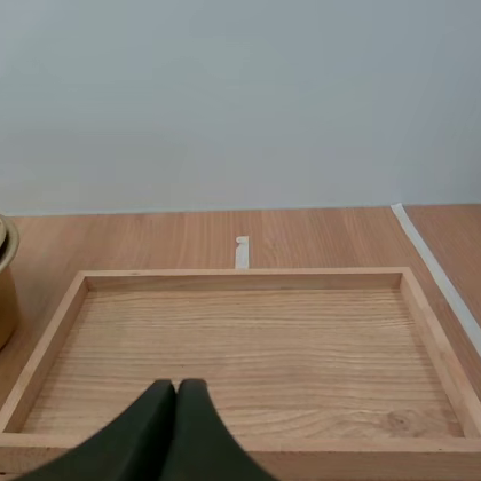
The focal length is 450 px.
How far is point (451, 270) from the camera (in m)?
0.370
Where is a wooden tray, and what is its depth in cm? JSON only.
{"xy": [331, 369], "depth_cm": 27.8}
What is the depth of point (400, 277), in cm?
33.4
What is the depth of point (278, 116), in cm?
42.1
